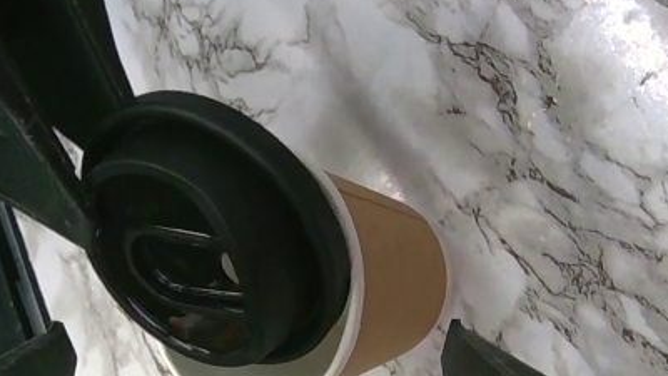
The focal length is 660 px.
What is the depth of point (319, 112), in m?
0.299
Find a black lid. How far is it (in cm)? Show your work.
Location: (221, 251)
Edge pixels: (107, 118), (312, 347)
Apparent size = √((312 - 107)² + (347 - 118)²) = 307 px
Real size ≈ 8.3 cm
Distance from the camera = focal length × real size / apparent size = 660 × 8.3 / 307 = 17.8 cm
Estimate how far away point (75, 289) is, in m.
0.413
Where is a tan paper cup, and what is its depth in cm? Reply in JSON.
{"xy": [399, 271], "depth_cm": 20.9}
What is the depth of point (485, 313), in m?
0.250
